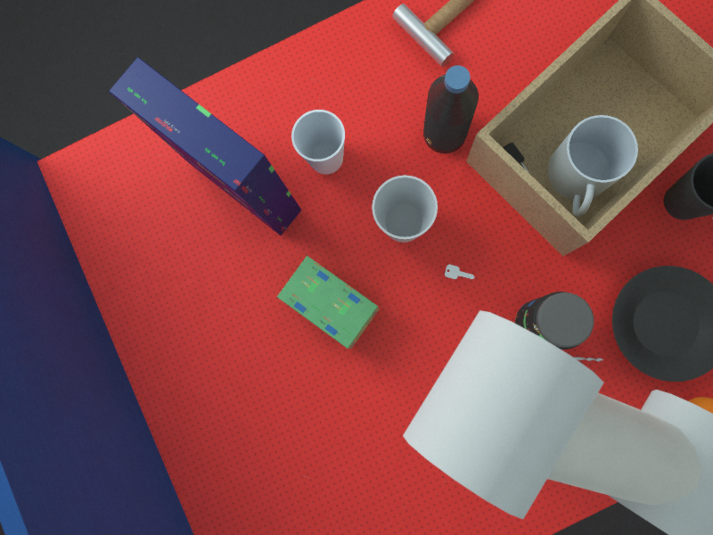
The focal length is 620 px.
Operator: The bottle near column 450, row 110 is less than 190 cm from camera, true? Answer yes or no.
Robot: yes
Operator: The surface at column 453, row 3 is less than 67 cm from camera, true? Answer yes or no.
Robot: no
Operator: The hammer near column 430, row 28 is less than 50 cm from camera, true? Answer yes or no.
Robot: no
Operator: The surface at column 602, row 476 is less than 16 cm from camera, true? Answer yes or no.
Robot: no
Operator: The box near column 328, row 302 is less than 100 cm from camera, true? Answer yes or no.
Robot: yes
